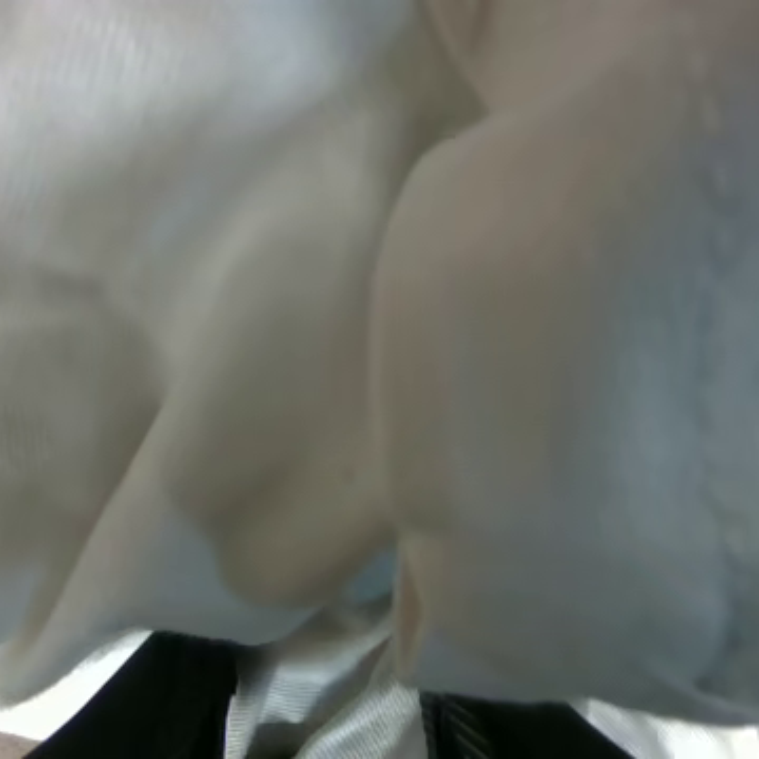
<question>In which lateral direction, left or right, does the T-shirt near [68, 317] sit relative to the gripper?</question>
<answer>Left.</answer>
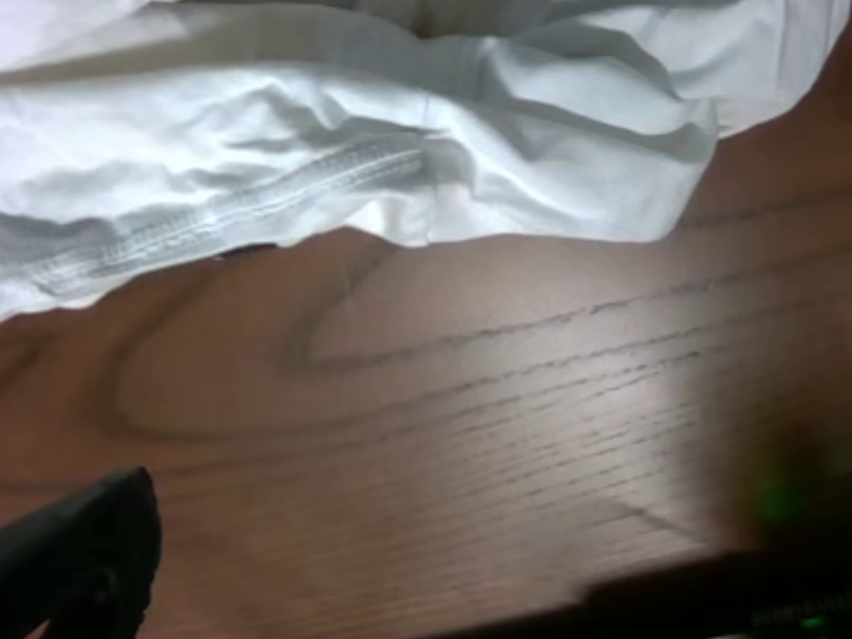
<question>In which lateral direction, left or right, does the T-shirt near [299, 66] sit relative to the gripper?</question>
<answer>Left.</answer>
